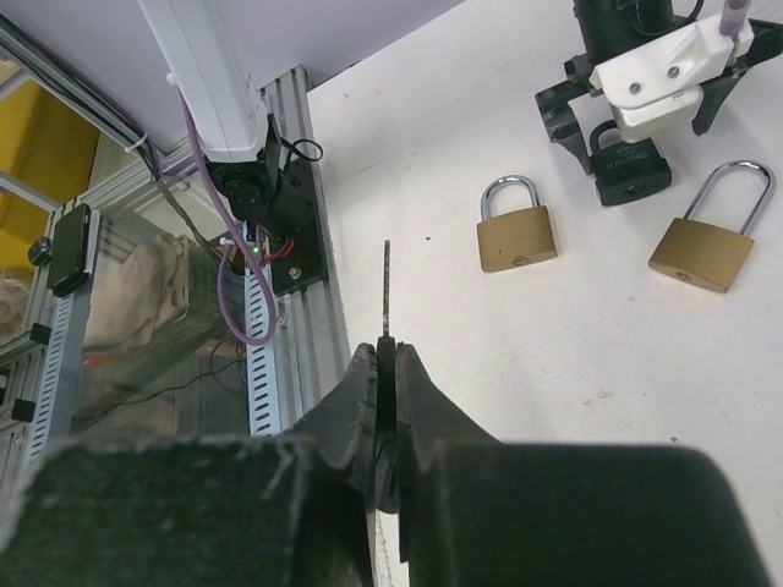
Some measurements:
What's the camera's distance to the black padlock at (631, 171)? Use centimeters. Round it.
It's 40 centimeters away.
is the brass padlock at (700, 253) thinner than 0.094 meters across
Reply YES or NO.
YES.
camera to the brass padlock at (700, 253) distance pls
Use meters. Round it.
Looks like 0.36 meters.
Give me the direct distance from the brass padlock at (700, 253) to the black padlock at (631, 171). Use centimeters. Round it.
Around 9 centimeters, point to point.
